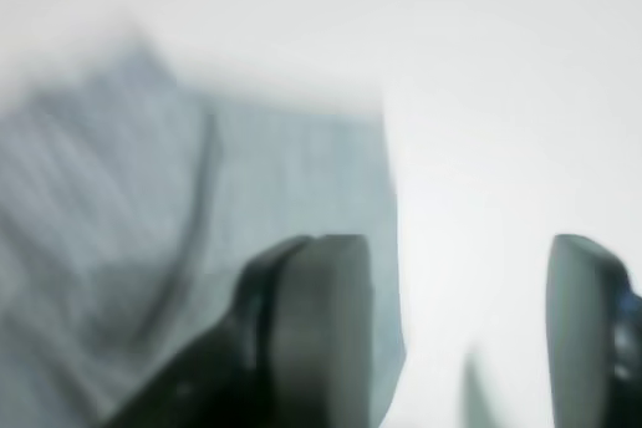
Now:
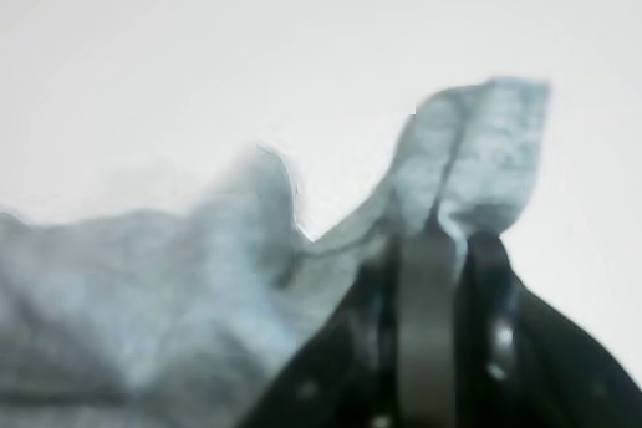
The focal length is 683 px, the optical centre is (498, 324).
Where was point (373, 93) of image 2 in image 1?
out of view
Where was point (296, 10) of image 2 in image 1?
out of view
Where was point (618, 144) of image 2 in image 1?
out of view
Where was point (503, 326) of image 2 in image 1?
on the gripper
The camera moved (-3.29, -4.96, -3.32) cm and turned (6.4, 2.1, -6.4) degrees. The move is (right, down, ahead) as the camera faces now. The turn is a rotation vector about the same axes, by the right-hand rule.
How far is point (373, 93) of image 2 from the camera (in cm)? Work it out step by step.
Match in image 1: out of view, so can't triangulate
Estimated depth ≈ 23.2 cm
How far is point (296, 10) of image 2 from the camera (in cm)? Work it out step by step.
Match in image 1: out of view, so can't triangulate
Estimated depth ≈ 22.8 cm
